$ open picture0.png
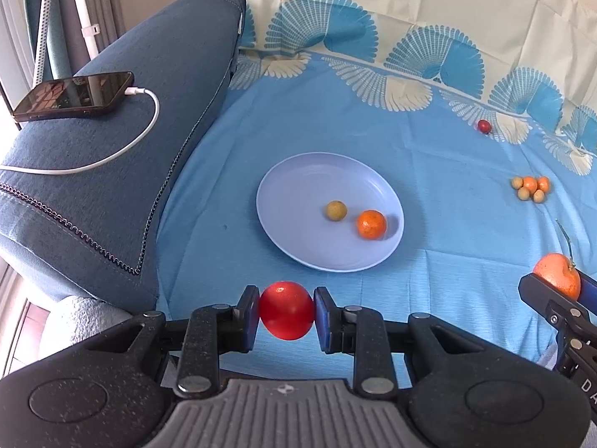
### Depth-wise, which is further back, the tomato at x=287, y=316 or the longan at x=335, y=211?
The longan

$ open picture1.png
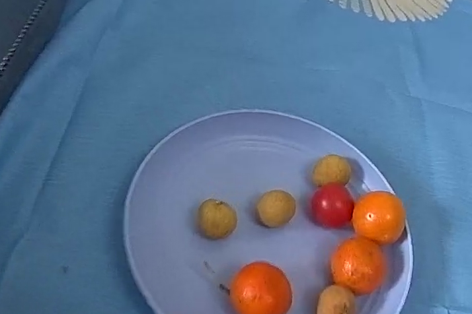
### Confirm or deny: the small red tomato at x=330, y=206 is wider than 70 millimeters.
No

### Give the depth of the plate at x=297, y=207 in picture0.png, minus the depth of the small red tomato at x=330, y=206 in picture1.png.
89 millimeters

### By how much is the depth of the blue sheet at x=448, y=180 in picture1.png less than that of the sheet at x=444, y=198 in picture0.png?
91 millimeters

